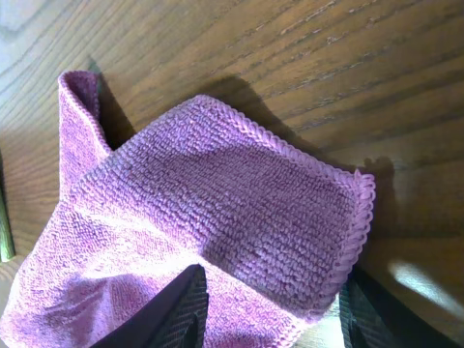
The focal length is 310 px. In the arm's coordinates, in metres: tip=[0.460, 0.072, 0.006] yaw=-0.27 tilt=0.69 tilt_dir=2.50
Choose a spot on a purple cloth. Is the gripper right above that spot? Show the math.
Purple cloth: at (208, 196)
Spot straight below the gripper: (297, 267)
Gap right in the image: about -0.016 m
Gap up in the image: about 0.028 m
Image right, in the arm's axes = (cos(yaw), sin(yaw)) = (cos(-0.27), sin(-0.27)) = (0.964, -0.267)
Image up, in the arm's axes = (-sin(yaw), cos(yaw)) = (0.267, 0.964)
Move = gap right * image right + gap up * image up = -0.016 * (0.964, -0.267) + 0.028 * (0.267, 0.964) = (-0.008, 0.031) m
Target = tip + move = (0.460, 0.072) + (-0.008, 0.031) = (0.452, 0.103) m
Distance to move = sqrt((-0.008)^2 + 0.031^2) = 0.032 m
Lined up (within 0.02 m)? 0.032 >= 0.02, so no
